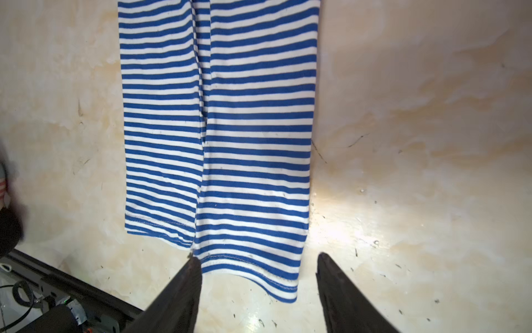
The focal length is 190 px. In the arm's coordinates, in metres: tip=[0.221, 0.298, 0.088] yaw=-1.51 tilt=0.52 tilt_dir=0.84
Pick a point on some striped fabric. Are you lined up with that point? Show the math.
Striped fabric: at (219, 60)
Spot straight below the gripper: (289, 210)
Offset right in the image ≈ -0.064 m
Offset up in the image ≈ 0.125 m
Image right, in the arm's axes = (cos(yaw), sin(yaw)) = (cos(-1.51), sin(-1.51)) = (0.061, -0.998)
Image up, in the arm's axes = (-sin(yaw), cos(yaw)) = (0.998, 0.061)
Move = offset right * image right + offset up * image up = -0.064 * (0.061, -0.998) + 0.125 * (0.998, 0.061) = (0.121, 0.071) m
Goal = tip + move = (0.221, 0.298) + (0.121, 0.071) = (0.342, 0.369) m
Length of the move = sqrt(0.121^2 + 0.071^2) = 0.140 m
Lined up (within 0.02 m)? 0.140 >= 0.02, so no
